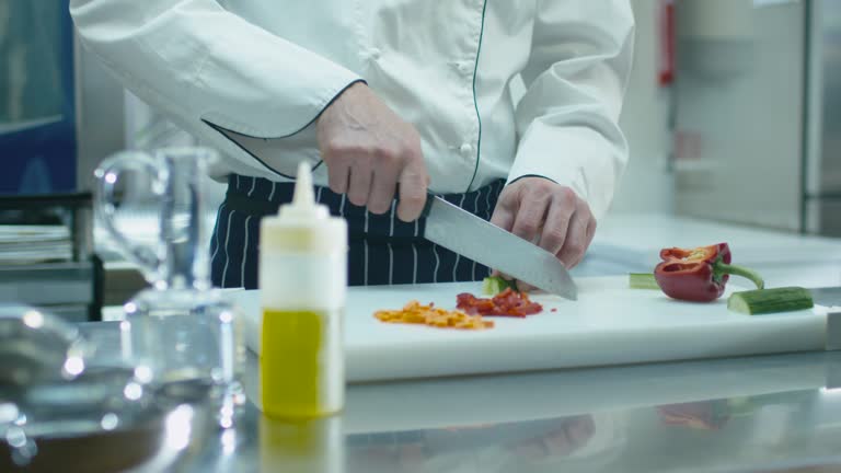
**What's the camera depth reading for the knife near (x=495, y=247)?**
1.7 m

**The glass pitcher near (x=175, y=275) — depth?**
1.2 m

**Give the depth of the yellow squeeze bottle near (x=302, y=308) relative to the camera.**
1.2 m

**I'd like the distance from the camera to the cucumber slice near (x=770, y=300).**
1.6 m

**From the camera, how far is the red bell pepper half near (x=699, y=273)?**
1.7 m

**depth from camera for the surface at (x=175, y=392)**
1.2 m

